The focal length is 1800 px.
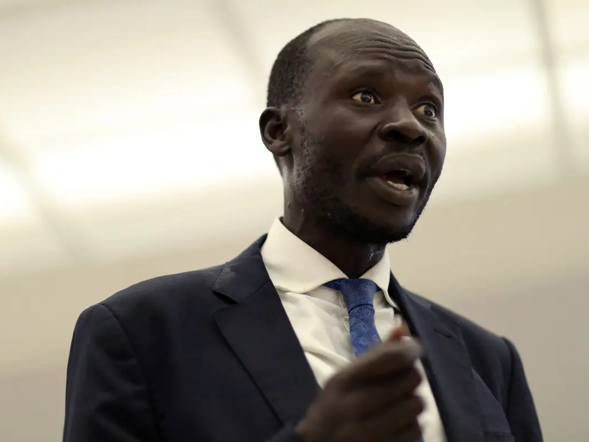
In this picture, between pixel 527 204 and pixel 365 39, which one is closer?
pixel 365 39

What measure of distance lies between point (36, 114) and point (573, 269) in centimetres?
182

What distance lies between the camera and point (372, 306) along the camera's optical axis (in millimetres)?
3035

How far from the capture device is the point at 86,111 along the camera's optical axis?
5.85m

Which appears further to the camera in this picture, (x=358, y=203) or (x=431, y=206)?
(x=431, y=206)

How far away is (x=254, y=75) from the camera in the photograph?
5891 mm

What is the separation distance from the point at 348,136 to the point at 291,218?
387mm

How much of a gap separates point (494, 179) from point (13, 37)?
1.64 m

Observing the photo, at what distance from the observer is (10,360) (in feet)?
19.3

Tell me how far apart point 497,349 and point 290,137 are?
60 cm

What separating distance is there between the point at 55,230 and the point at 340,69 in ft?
9.89

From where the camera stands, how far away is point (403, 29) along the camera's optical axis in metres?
5.79

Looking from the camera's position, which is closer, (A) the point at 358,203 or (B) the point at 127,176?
(A) the point at 358,203

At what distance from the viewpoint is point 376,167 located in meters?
2.97

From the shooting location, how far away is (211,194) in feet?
19.8

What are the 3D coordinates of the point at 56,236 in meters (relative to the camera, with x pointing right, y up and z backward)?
(-0.80, -0.05, -6.07)

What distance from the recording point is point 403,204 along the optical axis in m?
2.97

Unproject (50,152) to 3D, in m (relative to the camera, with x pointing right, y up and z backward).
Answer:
(-0.81, 0.23, -5.96)

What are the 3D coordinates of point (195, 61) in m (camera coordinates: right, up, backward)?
(-0.32, 0.52, -5.84)

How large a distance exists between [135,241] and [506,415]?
2831 millimetres

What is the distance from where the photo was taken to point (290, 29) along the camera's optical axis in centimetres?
581
